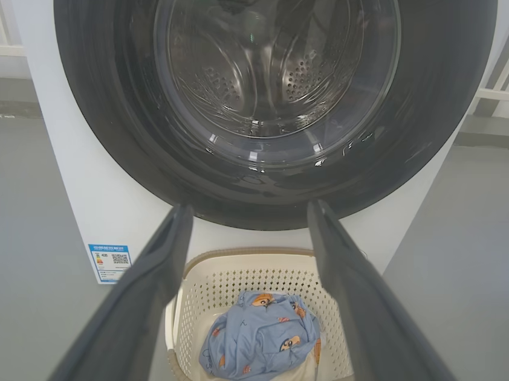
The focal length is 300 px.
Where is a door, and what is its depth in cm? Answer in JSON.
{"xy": [452, 66], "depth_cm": 33.1}
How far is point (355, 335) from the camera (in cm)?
7.0
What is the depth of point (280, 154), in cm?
44.8
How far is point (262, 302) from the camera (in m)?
0.487
